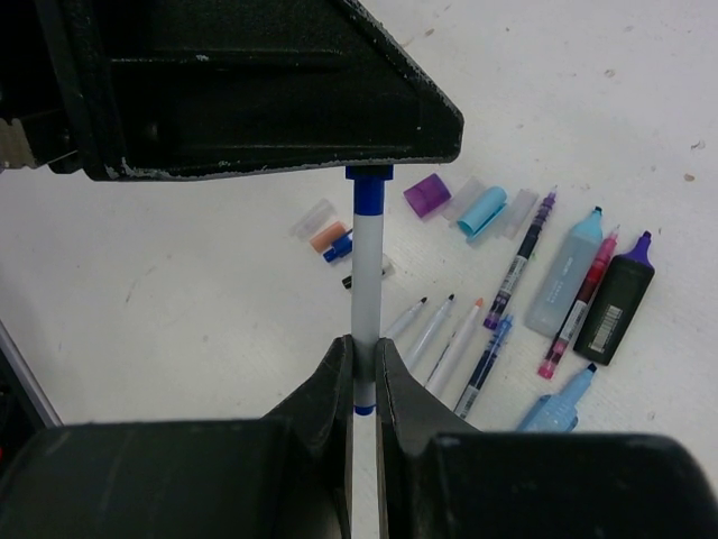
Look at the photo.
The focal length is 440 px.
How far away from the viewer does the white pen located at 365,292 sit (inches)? 5.2 in
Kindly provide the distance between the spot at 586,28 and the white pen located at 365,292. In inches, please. 14.7 in
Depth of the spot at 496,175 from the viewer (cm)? 35.4 cm
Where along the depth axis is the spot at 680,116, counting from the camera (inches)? 13.1 in
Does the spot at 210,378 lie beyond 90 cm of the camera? no
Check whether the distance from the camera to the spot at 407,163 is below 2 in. no
